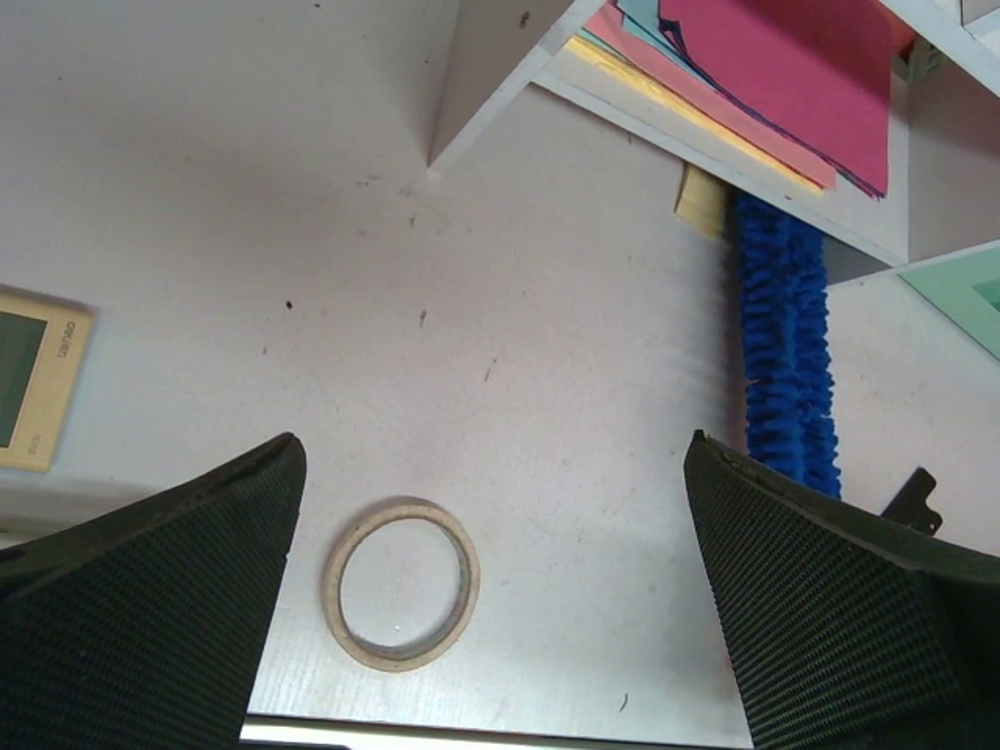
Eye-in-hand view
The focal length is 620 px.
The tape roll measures 93 mm across.
